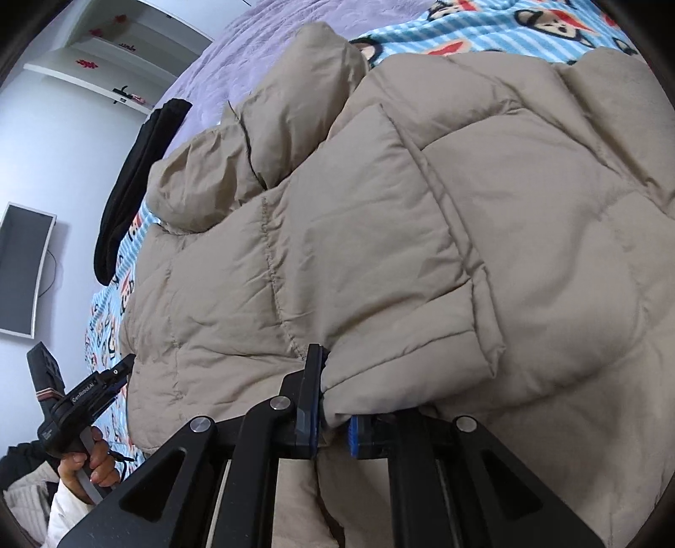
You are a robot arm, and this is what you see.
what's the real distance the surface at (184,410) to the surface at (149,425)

0.076 m

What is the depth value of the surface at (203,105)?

0.364 m

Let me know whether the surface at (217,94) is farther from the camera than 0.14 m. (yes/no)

yes

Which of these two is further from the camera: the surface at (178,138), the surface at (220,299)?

the surface at (178,138)

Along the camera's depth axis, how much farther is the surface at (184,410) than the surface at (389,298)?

0.065 m

